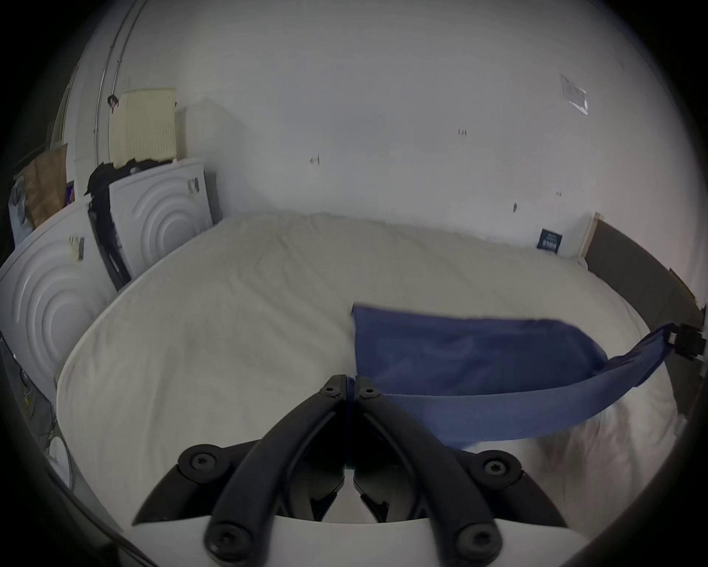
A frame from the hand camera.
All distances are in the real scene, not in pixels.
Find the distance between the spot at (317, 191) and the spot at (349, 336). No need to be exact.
818 mm
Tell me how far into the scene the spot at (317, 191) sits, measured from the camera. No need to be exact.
936 mm
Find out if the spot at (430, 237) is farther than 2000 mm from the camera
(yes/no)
no
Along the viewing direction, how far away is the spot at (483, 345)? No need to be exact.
313 mm
